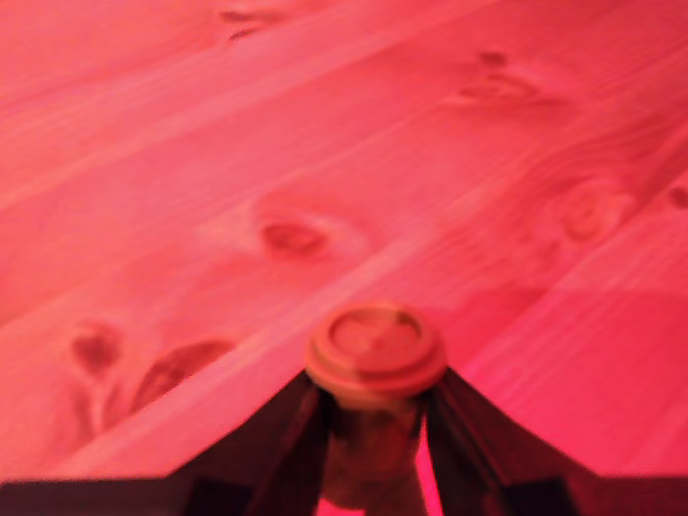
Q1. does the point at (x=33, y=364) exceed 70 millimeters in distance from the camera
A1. yes

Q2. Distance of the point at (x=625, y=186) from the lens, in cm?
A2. It's roughly 23.0 centimeters from the lens.

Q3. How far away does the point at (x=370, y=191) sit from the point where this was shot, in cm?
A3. About 21.7 centimeters.

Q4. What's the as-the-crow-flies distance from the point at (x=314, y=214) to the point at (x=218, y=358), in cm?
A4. approx 6.8 centimeters

